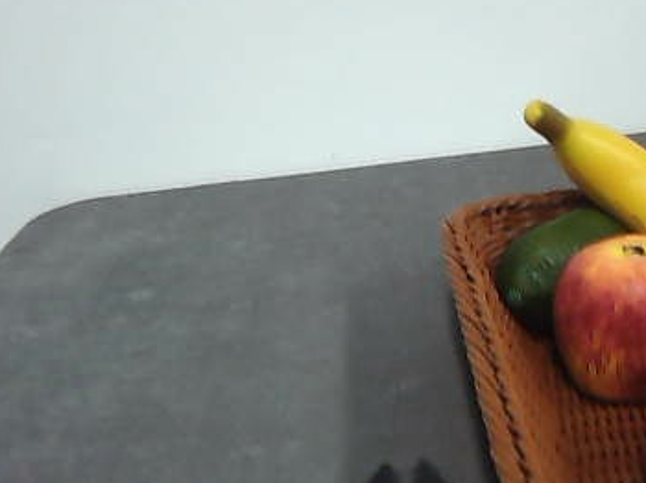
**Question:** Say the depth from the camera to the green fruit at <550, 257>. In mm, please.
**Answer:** 400 mm

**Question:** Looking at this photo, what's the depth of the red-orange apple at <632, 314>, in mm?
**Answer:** 329 mm

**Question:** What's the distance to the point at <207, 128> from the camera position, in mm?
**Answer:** 740 mm

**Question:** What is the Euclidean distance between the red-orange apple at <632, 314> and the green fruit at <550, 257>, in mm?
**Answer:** 76 mm

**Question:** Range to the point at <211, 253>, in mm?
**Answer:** 618 mm

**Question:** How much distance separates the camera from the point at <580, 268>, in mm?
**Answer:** 352 mm

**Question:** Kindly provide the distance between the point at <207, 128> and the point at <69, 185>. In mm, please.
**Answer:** 132 mm

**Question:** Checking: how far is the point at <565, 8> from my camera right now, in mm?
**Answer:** 697 mm

